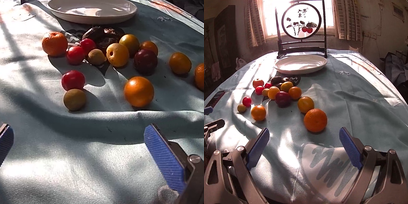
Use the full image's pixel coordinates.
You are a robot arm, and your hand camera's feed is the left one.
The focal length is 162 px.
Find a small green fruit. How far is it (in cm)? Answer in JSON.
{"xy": [74, 99], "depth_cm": 18.7}
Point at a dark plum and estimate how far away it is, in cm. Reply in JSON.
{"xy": [146, 61], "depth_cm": 23.0}
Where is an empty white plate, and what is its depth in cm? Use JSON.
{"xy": [68, 13], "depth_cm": 34.0}
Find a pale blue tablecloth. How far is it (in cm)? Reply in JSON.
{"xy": [0, 59], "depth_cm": 27.6}
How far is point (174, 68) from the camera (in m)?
0.236
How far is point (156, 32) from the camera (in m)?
0.357
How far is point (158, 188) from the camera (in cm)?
10.3
